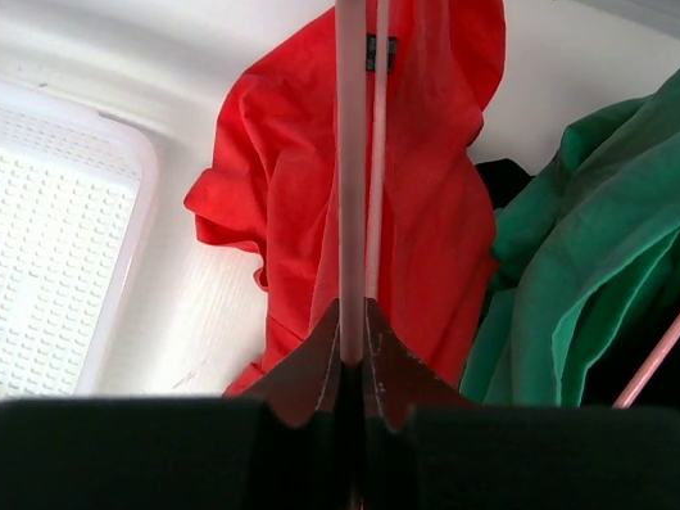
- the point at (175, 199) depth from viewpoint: 19 inches
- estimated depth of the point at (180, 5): 19 inches
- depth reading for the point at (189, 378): 19 inches
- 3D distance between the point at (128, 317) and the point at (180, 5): 12 inches
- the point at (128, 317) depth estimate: 19 inches
